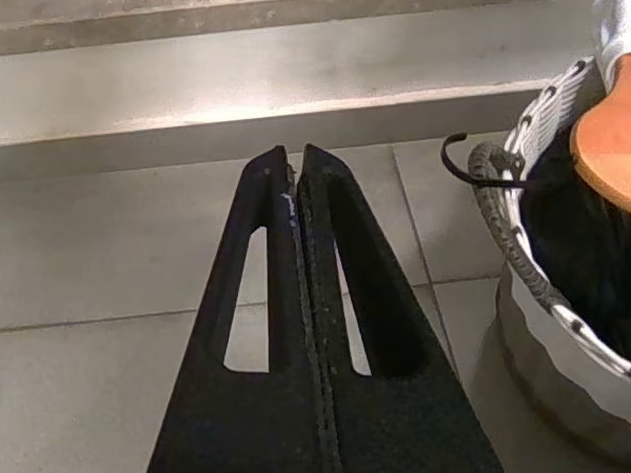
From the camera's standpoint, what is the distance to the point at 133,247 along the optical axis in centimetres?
91.4

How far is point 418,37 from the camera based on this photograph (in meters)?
0.89

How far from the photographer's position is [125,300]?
34.14 inches

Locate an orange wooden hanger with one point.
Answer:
(622, 168)

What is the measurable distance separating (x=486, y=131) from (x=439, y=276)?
0.26 m

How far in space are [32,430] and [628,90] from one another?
0.69m

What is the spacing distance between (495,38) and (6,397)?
756mm

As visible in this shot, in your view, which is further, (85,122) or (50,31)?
(85,122)

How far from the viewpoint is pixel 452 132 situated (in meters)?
1.02

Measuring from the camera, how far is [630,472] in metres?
0.76

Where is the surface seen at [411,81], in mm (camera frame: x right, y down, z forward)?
(130, -213, 954)

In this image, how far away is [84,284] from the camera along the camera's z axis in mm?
880

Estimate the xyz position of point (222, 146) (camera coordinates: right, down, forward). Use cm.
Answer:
(-13.2, -12.9, 97.8)

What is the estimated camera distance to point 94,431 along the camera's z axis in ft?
2.54

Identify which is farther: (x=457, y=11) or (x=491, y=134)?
(x=491, y=134)

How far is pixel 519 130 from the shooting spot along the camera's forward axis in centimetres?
59.0

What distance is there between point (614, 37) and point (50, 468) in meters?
0.70
